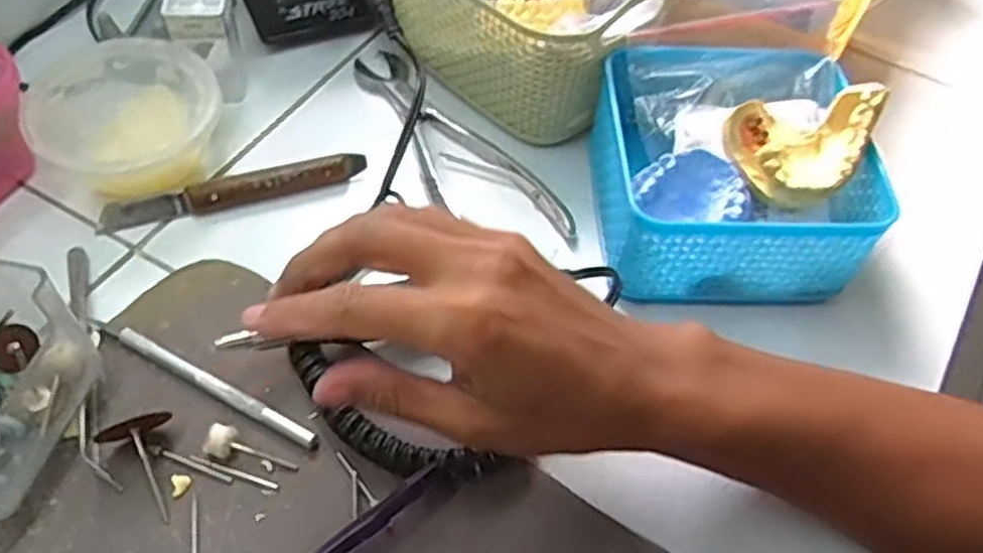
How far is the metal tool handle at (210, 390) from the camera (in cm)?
36.3
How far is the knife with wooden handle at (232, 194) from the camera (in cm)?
42.9
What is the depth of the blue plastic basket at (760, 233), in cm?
40.9
